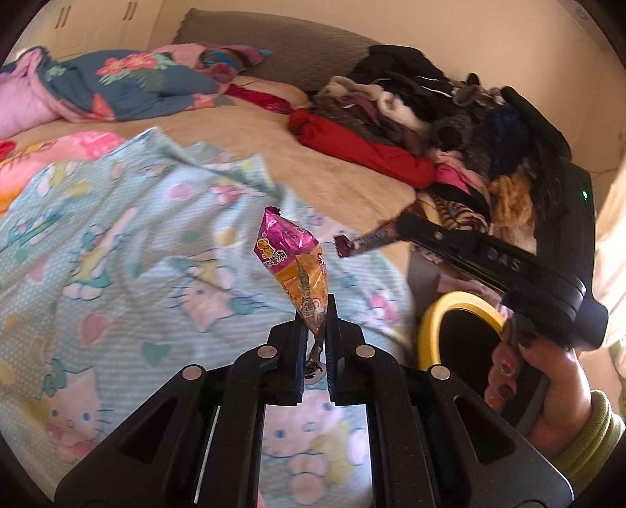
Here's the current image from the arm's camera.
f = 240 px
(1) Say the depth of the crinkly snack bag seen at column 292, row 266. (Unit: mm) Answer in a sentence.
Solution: The camera is separated from the crinkly snack bag seen at column 292, row 266 by 113 mm.
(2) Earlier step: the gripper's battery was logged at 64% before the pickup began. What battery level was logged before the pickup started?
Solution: 64%
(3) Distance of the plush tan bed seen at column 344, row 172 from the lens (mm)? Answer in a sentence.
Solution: From where the picture was taken, the plush tan bed seen at column 344, row 172 is about 627 mm away.
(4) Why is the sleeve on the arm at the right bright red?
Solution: It isn't red; it's green.
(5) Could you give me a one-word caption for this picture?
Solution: Bedroom
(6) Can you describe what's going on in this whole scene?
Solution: A black gripper holds a small pink and orange wrapper above a light blue cartoon-print cloth on a bed. On the right, a hand grips another black device that is holding a dark wrapper. Colorful bedding and a big heap of clothes fill the background.
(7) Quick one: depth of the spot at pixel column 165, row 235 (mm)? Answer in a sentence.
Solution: The camera is separated from the spot at pixel column 165, row 235 by 234 mm.
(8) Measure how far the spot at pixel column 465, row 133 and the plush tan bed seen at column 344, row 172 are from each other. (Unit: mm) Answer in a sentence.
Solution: The vector from the spot at pixel column 465, row 133 to the plush tan bed seen at column 344, row 172 has a length of 499 mm.
